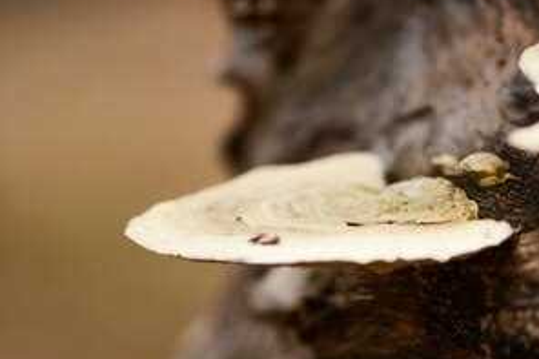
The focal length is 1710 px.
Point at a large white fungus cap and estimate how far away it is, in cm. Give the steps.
Position in the image: (319, 219)
Edge pixels: (130, 223), (505, 223)
Size in pixels = 505 - 130 = 375 px
Actual size: about 9.5 cm
Distance = focal length * actual size / size in pixels = 1710 * 9.5 / 375 = 43.3 cm
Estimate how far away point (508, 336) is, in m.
0.422
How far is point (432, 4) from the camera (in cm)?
56.4
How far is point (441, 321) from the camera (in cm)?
44.8
